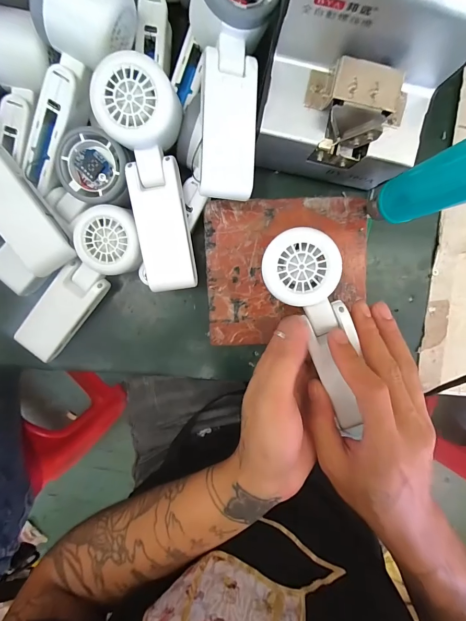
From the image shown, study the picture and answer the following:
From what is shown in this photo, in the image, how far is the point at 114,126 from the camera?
0.23 meters

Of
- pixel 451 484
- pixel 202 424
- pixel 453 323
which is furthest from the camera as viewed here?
pixel 451 484

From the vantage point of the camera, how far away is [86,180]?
10.41 inches

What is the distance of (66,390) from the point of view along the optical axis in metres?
1.10

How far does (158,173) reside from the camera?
24.7 cm

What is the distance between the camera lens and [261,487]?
0.778 feet

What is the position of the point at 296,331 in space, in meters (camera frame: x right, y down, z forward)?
(0.046, 0.015, 0.230)

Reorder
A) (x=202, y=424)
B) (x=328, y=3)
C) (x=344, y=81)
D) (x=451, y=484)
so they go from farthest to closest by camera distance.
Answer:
(x=451, y=484), (x=202, y=424), (x=344, y=81), (x=328, y=3)

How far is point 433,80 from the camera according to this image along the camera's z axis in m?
0.23

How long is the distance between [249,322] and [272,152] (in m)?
0.16

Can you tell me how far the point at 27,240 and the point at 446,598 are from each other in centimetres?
45.0

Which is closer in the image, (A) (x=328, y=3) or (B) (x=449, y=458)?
(A) (x=328, y=3)

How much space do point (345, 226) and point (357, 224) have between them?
1.1 cm

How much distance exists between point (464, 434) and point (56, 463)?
128.4cm

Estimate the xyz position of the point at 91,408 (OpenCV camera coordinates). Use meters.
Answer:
(-0.424, 0.294, 0.955)

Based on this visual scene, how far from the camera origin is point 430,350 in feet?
1.13

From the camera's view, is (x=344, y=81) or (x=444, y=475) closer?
(x=344, y=81)

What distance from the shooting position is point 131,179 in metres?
0.25

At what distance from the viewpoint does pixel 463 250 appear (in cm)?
33.3

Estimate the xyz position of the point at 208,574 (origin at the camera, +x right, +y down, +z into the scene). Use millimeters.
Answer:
(-19, 207, 250)

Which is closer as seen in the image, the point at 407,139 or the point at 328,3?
the point at 328,3

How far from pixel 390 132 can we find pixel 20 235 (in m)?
0.30

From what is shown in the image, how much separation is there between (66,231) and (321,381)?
250mm
